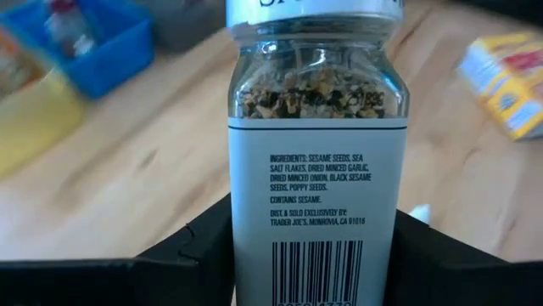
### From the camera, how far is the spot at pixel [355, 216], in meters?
about 0.064 meters

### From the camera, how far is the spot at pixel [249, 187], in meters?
about 0.064 meters

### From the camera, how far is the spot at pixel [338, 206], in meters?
about 0.063 meters

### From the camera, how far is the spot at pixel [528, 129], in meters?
about 0.273 meters

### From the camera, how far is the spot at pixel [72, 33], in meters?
about 0.325 meters

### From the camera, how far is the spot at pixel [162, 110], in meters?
about 0.316 meters

